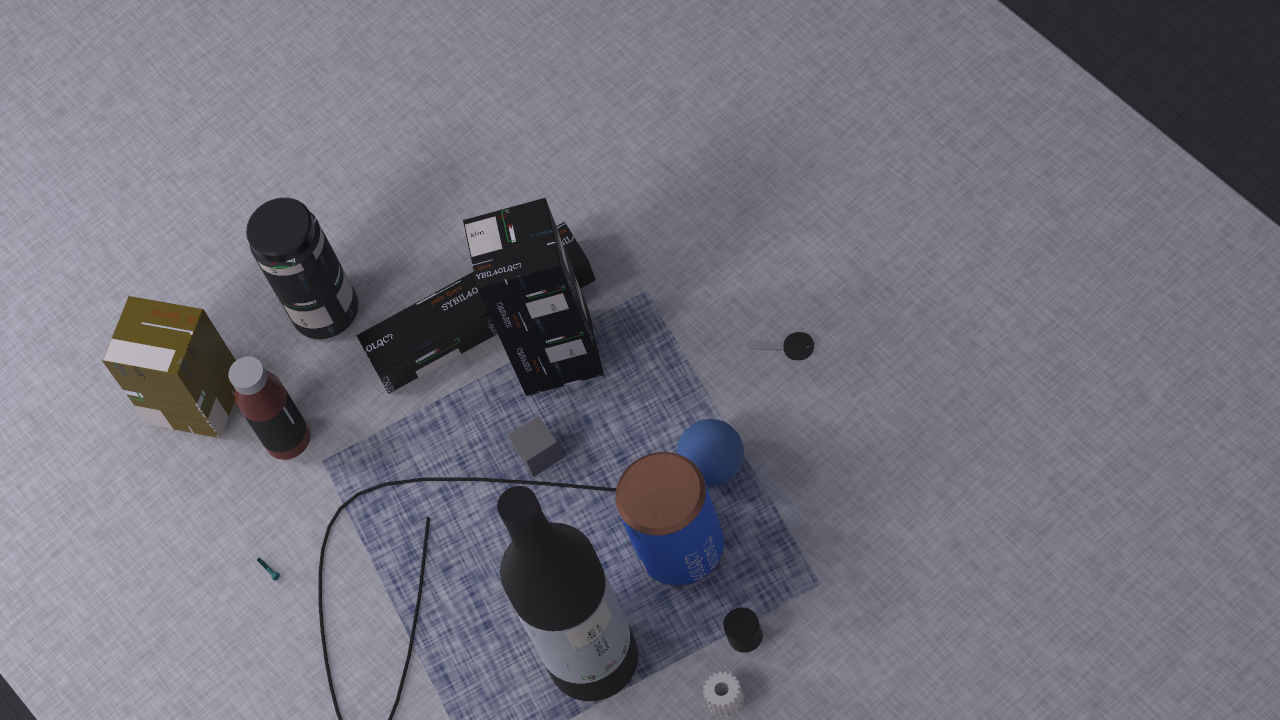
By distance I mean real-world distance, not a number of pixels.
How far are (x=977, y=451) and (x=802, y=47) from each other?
44.5 cm

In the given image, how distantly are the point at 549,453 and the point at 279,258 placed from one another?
11.13 inches

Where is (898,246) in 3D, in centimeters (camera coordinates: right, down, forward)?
(22.6, -9.9, 244.7)

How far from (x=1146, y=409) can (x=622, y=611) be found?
1.546ft

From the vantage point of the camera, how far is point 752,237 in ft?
8.13

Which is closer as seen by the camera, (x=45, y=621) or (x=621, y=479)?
(x=621, y=479)

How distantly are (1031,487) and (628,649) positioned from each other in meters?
0.36

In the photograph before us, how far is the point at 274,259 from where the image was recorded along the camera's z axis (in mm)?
2379

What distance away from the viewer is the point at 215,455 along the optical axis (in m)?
2.47

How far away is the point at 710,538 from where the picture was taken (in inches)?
90.10

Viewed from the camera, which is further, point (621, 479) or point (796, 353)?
point (796, 353)

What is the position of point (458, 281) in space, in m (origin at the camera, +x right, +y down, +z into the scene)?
(-0.160, -0.069, 2.463)

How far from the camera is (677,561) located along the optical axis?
2.28 metres

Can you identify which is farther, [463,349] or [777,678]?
[463,349]

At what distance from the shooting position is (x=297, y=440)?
7.989ft

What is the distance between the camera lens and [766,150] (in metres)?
2.52

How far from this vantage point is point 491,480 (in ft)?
7.89
